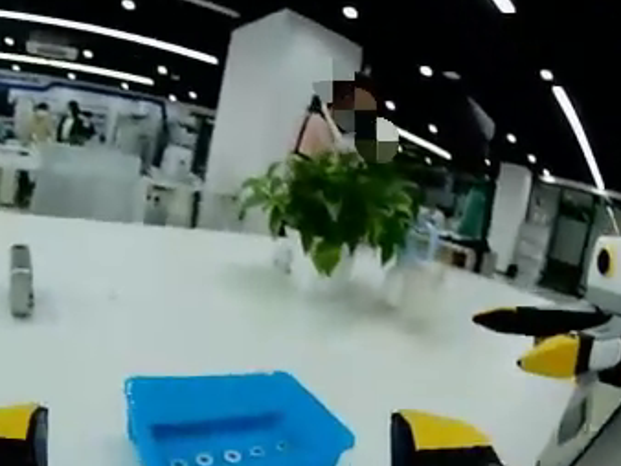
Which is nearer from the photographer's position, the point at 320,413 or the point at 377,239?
the point at 320,413

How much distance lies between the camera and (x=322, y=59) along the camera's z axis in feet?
10.822

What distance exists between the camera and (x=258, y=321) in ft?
2.065

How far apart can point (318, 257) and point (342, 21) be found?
3508 millimetres

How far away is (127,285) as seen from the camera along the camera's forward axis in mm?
619

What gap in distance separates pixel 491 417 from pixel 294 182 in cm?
58.3

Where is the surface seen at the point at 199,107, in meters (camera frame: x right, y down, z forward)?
(-1.493, -1.757, 5.020)

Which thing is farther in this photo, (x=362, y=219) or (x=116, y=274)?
(x=362, y=219)

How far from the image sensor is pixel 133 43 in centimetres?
444.5

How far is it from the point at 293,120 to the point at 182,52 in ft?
8.598

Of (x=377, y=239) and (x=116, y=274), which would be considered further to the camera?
(x=377, y=239)

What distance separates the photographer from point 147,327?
19.46 inches

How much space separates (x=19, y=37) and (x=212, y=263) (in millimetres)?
5305

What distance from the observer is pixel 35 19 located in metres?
3.319

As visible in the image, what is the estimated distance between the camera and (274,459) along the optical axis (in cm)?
24.5

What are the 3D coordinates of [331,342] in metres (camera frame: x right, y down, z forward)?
(0.039, 0.176, 0.616)

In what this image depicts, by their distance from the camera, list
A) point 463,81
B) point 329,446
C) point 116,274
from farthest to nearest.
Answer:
point 463,81, point 116,274, point 329,446

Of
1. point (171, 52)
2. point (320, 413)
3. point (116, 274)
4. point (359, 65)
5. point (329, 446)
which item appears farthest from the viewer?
point (171, 52)

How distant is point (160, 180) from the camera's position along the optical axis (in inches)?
121.37

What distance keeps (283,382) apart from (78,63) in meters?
5.475

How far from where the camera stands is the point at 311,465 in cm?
27.0

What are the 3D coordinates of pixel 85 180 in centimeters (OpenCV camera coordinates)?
(-97.1, -23.1, 147.5)

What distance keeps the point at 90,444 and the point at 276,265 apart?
2.521ft
